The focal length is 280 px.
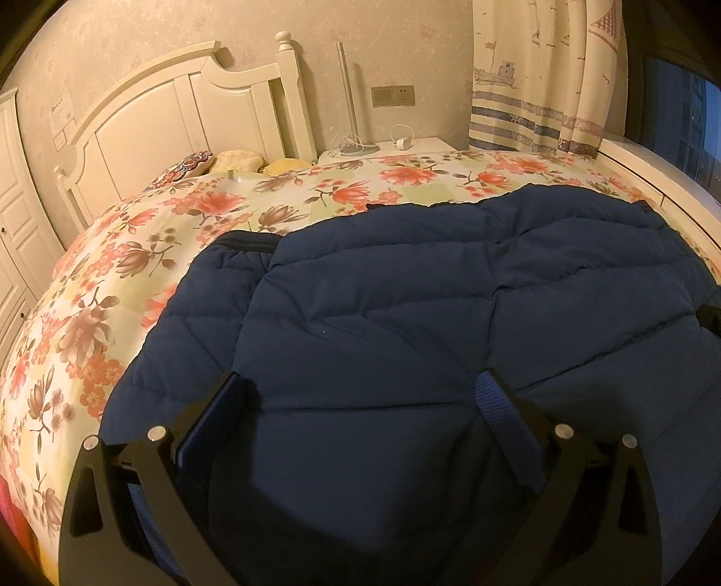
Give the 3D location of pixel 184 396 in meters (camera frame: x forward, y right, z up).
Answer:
(0.107, -0.083, -0.047)

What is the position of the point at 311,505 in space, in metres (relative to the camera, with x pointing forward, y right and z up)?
(0.076, -0.017, -0.074)

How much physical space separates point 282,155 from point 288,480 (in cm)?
118.0

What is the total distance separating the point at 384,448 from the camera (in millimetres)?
89

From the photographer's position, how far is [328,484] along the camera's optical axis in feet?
0.27

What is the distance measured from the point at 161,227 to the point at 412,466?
400mm

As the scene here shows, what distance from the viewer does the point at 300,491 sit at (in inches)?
3.17

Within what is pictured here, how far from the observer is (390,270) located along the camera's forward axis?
137 millimetres

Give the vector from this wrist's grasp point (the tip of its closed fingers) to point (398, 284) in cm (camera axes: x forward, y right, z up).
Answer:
(0.1, 1.9, 4.0)

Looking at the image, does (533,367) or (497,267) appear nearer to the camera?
(533,367)

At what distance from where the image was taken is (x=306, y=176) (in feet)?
1.37

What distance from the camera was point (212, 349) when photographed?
124 millimetres

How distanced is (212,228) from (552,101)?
868 millimetres

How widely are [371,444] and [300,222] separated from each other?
26.3 centimetres

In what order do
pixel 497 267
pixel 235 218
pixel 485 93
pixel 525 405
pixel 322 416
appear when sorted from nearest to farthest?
1. pixel 525 405
2. pixel 322 416
3. pixel 497 267
4. pixel 235 218
5. pixel 485 93

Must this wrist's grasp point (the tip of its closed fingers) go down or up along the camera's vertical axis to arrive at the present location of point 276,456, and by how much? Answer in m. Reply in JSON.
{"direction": "down", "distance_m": 0.027}

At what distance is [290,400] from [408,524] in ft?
0.22

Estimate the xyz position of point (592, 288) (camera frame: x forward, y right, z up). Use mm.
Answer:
(103, 117, 4)

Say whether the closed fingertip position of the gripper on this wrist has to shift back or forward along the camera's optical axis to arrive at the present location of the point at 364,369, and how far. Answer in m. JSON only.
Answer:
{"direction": "back", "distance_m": 0.021}

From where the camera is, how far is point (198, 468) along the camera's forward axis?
6.4 cm

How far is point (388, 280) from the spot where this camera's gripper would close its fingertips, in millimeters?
45

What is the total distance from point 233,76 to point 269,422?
1201 millimetres

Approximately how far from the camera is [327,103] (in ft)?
3.03

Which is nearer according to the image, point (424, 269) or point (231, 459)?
point (231, 459)

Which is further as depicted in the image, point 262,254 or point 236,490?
point 262,254

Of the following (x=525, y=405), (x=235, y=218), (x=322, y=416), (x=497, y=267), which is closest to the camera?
(x=525, y=405)

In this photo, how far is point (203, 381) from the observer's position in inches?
4.41
